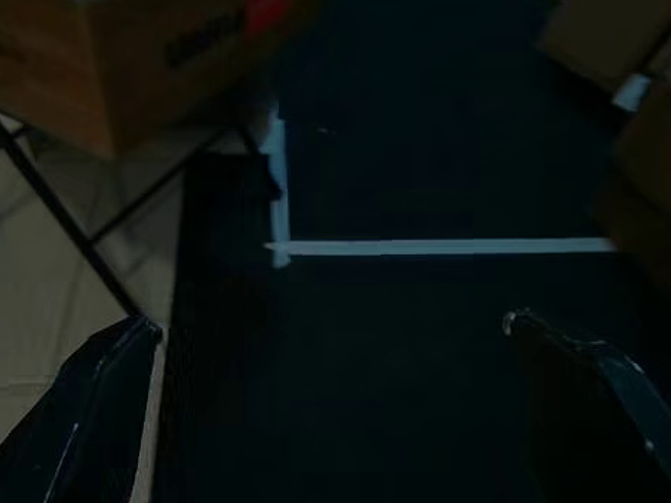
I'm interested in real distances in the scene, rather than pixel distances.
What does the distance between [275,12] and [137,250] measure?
0.48 metres

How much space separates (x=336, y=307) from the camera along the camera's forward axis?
0.97m

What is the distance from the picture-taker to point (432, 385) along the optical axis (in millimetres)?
891

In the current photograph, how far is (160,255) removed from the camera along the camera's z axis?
40.24 inches

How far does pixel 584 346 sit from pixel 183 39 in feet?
2.06

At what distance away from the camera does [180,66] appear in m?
0.65

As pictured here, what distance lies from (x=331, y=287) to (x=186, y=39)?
488 mm

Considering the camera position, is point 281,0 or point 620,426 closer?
point 620,426

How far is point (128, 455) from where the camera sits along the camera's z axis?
0.286 feet

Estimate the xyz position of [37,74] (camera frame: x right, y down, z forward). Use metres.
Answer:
(-0.310, -0.184, 0.599)

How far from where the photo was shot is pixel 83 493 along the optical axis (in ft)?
0.23

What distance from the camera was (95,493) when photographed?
7.3 cm

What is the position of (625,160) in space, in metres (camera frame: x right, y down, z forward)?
(0.480, -0.151, 1.026)

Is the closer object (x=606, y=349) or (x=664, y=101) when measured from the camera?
(x=606, y=349)

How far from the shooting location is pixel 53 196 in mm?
779

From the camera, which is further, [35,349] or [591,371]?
[35,349]

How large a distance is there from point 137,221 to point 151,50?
52.6 cm

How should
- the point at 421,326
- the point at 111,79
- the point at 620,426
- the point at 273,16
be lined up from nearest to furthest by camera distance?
the point at 620,426, the point at 111,79, the point at 273,16, the point at 421,326

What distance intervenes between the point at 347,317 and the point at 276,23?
1.487 ft

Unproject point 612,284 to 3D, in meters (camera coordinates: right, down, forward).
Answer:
(0.470, 0.056, 1.049)

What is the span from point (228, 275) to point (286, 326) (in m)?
0.14

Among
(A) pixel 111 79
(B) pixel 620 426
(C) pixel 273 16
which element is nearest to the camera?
(B) pixel 620 426

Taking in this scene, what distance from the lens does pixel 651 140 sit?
0.97m
